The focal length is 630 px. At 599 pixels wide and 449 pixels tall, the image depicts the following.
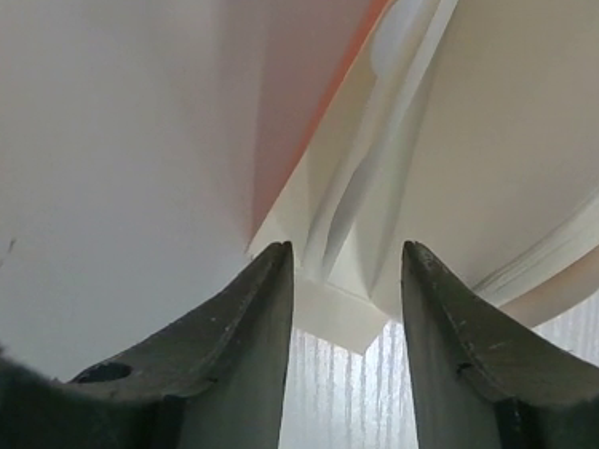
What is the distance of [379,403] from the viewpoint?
217mm

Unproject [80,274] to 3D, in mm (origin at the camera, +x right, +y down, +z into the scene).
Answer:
(-67, 15, 199)

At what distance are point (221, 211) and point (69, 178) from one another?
46mm

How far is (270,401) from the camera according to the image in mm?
110

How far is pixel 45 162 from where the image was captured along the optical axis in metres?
0.19

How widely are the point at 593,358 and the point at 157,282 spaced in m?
0.16

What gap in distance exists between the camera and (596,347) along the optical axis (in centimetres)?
22.2

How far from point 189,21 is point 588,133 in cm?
12.1

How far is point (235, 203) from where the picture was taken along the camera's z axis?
0.20m

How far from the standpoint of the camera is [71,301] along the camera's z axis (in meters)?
0.20

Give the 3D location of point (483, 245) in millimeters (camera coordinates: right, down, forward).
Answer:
(44, 5, 146)

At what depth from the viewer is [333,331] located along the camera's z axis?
0.689 ft

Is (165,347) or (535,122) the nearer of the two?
(165,347)

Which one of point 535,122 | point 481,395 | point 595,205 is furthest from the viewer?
point 535,122

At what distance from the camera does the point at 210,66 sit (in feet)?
0.63

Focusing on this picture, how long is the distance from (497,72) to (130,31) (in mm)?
108

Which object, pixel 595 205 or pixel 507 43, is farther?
pixel 507 43

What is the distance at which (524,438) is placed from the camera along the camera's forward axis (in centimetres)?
4.6

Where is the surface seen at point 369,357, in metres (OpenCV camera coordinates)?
(0.024, 0.045, 0.214)

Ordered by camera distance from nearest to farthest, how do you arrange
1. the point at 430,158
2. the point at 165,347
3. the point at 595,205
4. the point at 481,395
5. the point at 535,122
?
the point at 481,395 → the point at 165,347 → the point at 595,205 → the point at 535,122 → the point at 430,158

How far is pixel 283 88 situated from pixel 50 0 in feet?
0.24

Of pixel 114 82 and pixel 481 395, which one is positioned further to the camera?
pixel 114 82

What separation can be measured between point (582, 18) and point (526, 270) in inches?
2.26
